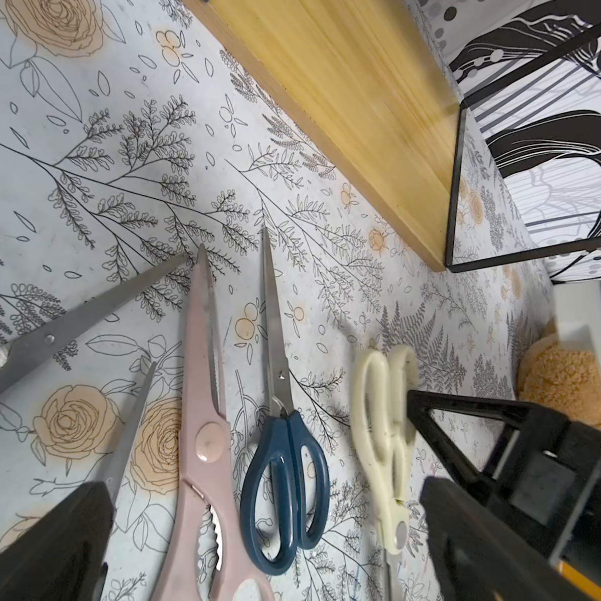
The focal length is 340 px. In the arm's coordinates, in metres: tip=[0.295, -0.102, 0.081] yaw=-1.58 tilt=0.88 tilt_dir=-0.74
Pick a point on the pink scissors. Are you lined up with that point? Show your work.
Pink scissors: at (205, 470)
Spot straight below the gripper: (155, 442)
Offset right in the picture ≈ 0.020 m
Offset up in the picture ≈ -0.013 m
Picture right, in the arm's axes = (cos(yaw), sin(yaw)) = (cos(-1.58), sin(-1.58)) = (-0.009, -1.000)
Picture up, in the arm's axes = (-sin(yaw), cos(yaw)) = (1.000, -0.009)
Move = offset right × picture right + offset up × picture up = 0.020 × (-0.009, -1.000) + (-0.013) × (1.000, -0.009) = (-0.013, -0.020) m
Target = tip + move = (0.295, -0.102) + (-0.013, -0.020) = (0.282, -0.122) m
Distance to move = √((-0.013)² + (-0.020)²) = 0.024 m
Lined up (within 0.02 m)? 0.024 ≥ 0.02, so no
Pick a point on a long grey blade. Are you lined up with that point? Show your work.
Long grey blade: at (38, 345)
Spot straight below the gripper: (155, 442)
Offset right in the picture ≈ -0.048 m
Offset up in the picture ≈ 0.040 m
Picture right, in the arm's axes = (cos(yaw), sin(yaw)) = (cos(-1.58), sin(-1.58)) = (-0.009, -1.000)
Picture up, in the arm's axes = (-sin(yaw), cos(yaw)) = (1.000, -0.009)
Move = offset right × picture right + offset up × picture up = -0.048 × (-0.009, -1.000) + 0.040 × (1.000, -0.009) = (0.040, 0.048) m
Target = tip + move = (0.295, -0.102) + (0.040, 0.048) = (0.335, -0.054) m
Distance to move = √(0.040² + 0.048²) = 0.062 m
Lined up (within 0.02 m)? 0.062 ≥ 0.02, so no
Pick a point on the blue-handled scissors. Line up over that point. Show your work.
Blue-handled scissors: at (285, 436)
Spot straight below the gripper: (155, 442)
Offset right in the picture ≈ 0.067 m
Offset up in the picture ≈ -0.004 m
Picture right, in the arm's axes = (cos(yaw), sin(yaw)) = (cos(-1.58), sin(-1.58)) = (-0.009, -1.000)
Picture up, in the arm's axes = (-sin(yaw), cos(yaw)) = (1.000, -0.009)
Move = offset right × picture right + offset up × picture up = 0.067 × (-0.009, -1.000) + (-0.004) × (1.000, -0.009) = (-0.005, -0.067) m
Target = tip + move = (0.295, -0.102) + (-0.005, -0.067) = (0.290, -0.169) m
Distance to move = √((-0.005)² + (-0.067)²) = 0.067 m
Lined up already (within 0.02 m)? 0.067 ≥ 0.02, so no
